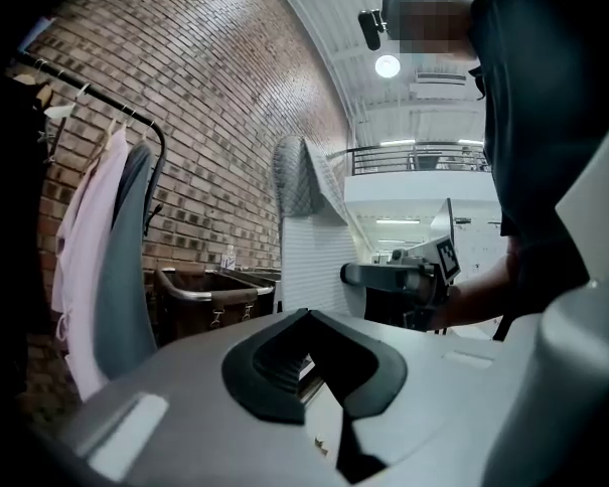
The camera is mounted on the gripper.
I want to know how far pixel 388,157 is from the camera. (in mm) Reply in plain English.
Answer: Pixel 388,157 is at a depth of 3015 mm.
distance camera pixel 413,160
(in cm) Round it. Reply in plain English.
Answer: From where the picture was taken, pixel 413,160 is about 268 cm away.
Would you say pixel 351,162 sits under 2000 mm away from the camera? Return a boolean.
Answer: False
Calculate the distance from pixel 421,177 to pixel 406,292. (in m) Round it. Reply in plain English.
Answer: A straight line from pixel 421,177 to pixel 406,292 would be 3.36 m long.
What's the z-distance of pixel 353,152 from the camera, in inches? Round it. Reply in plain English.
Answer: The camera is separated from pixel 353,152 by 132 in.
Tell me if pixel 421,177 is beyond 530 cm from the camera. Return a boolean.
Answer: False
